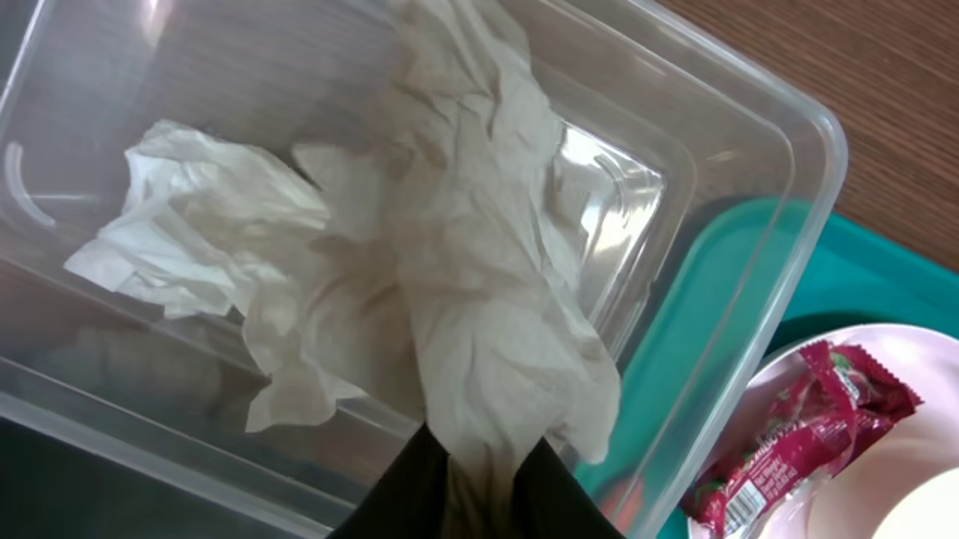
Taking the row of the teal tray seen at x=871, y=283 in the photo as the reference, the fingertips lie below it.
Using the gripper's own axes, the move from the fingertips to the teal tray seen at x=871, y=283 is 20.8 centimetres to the right, 4.7 centimetres down and 15.7 centimetres forward.
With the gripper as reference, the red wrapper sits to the right.
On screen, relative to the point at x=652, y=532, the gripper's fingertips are higher.
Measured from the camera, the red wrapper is 22.6 centimetres away.
